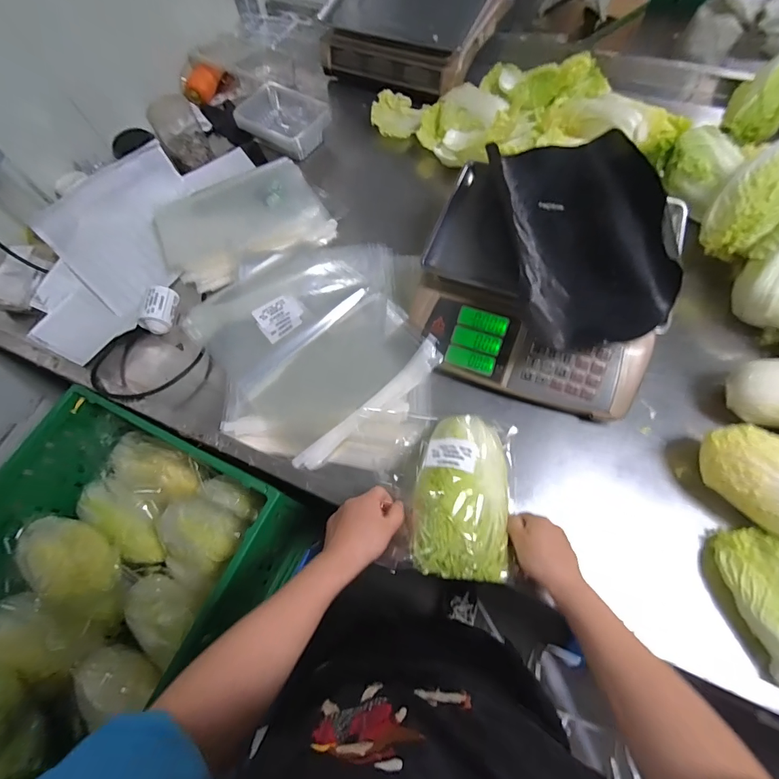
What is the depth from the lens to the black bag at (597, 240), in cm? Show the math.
Edges: (570, 146), (612, 343)
Real span across the view: about 28.7 cm
Apparent span = sqrt((612 - 570)^2 + (343 - 146)^2) = 201 px
Focal length: about 390 px
Depth = focal length * real span / apparent span = 390 * 28.7 / 201 = 55.7 cm
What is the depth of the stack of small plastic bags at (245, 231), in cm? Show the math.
Edges: (164, 259), (316, 193)
Real span across the view: about 30.5 cm
Apparent span = sqrt((316 - 164)^2 + (259 - 193)^2) = 166 px
Depth = focal length * real span / apparent span = 390 * 30.5 / 166 = 71.7 cm
